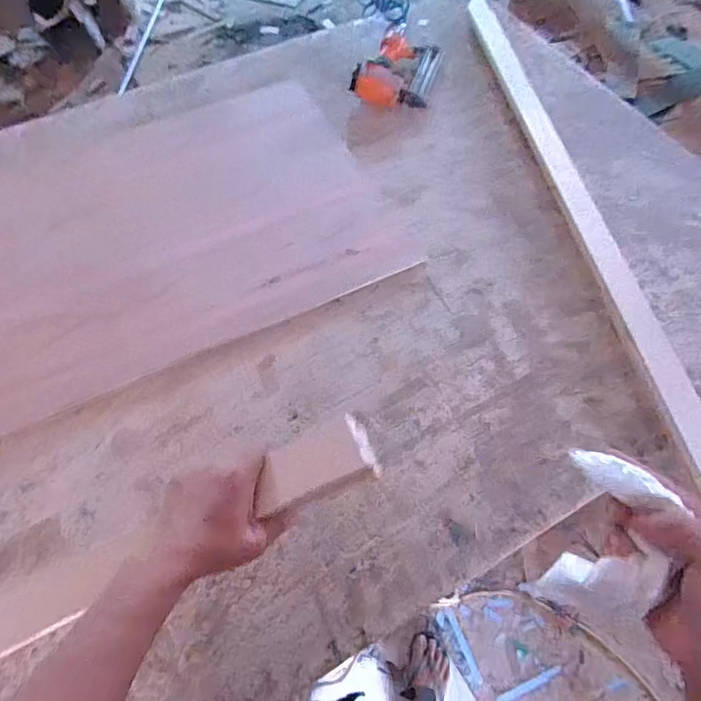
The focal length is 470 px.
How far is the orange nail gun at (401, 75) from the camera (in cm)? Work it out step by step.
Opposite edges: (354, 67), (430, 89)
Real size ≈ 18.0 cm
Size in pixels = sqrt((430 - 354)^2 + (89 - 67)^2) = 79 px
Distance = focal length * real size / size in pixels = 470 * 18.0 / 79 = 107.1 cm
